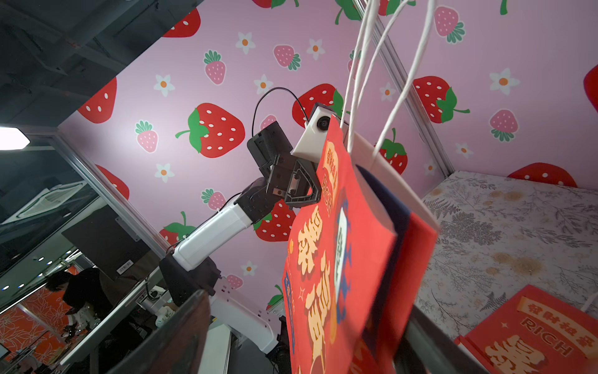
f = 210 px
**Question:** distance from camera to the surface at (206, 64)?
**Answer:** 681 millimetres.

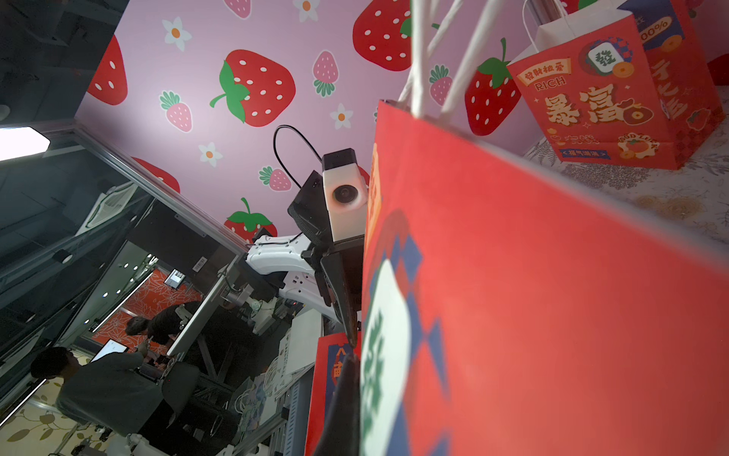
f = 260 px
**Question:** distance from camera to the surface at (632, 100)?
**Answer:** 412 millimetres.

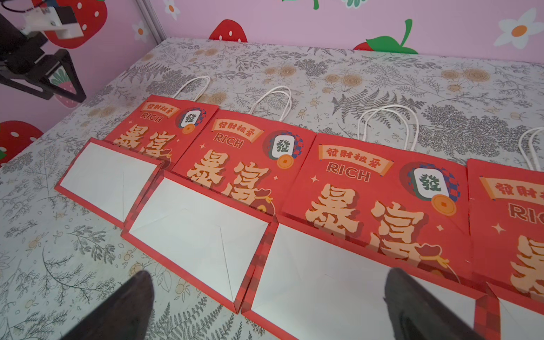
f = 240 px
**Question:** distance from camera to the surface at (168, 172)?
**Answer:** 395 millimetres.

